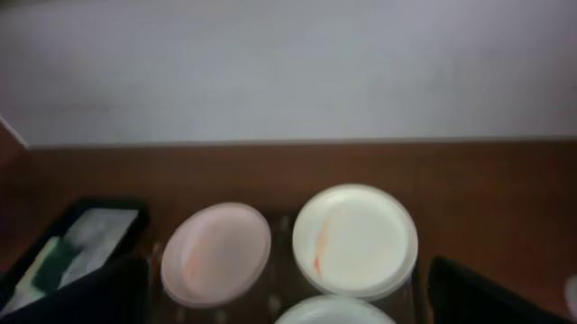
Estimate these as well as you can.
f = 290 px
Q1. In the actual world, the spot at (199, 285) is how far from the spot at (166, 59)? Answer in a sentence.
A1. In the real scene, the spot at (199, 285) and the spot at (166, 59) are separated by 46.0 centimetres, point to point.

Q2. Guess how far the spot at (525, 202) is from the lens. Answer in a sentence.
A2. From the lens, the spot at (525, 202) is about 47.7 centimetres away.

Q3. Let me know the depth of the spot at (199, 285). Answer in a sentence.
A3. The distance from the camera to the spot at (199, 285) is 46.0 centimetres.

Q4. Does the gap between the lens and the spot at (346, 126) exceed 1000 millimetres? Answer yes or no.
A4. no

